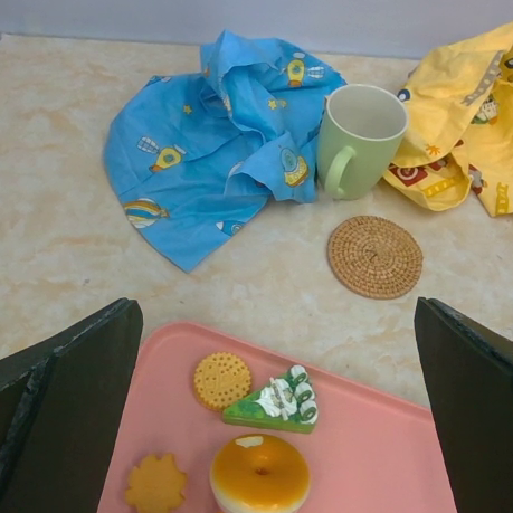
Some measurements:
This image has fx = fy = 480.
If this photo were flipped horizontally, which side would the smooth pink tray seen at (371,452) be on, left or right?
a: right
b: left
b

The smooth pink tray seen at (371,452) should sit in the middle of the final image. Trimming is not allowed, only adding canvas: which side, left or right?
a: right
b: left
a

